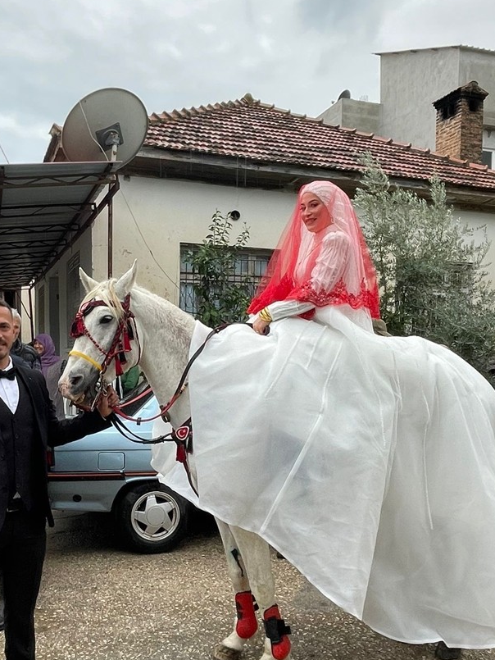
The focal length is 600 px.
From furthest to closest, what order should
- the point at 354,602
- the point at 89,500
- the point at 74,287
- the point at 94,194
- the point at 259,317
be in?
the point at 74,287 > the point at 94,194 > the point at 89,500 > the point at 259,317 > the point at 354,602

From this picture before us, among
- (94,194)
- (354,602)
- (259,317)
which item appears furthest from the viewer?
(94,194)

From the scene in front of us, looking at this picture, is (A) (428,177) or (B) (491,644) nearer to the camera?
(B) (491,644)

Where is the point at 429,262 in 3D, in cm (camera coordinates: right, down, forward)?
(261, -95, 887)

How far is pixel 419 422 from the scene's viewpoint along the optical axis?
10.6ft

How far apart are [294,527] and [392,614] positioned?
2.69 feet

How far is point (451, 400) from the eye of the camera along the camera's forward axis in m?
3.27

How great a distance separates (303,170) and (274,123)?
10.4 ft

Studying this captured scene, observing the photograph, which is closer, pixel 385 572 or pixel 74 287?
pixel 385 572

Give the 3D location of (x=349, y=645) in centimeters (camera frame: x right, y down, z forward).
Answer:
(62, 191, 351)

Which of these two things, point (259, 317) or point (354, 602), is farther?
point (259, 317)

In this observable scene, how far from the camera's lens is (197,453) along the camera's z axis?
286cm

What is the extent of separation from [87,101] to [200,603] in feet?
19.0

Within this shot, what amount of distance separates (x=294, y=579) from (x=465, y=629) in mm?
1760

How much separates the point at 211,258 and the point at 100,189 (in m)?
1.94

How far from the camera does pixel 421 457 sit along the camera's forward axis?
3204mm

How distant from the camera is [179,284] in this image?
32.1 ft

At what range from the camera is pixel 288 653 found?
301 cm

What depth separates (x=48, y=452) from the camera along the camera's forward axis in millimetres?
3007

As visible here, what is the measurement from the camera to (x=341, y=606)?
105 inches

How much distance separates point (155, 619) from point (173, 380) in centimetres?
181

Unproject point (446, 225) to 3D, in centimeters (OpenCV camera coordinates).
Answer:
(296, -155, 932)

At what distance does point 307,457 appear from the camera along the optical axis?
112 inches
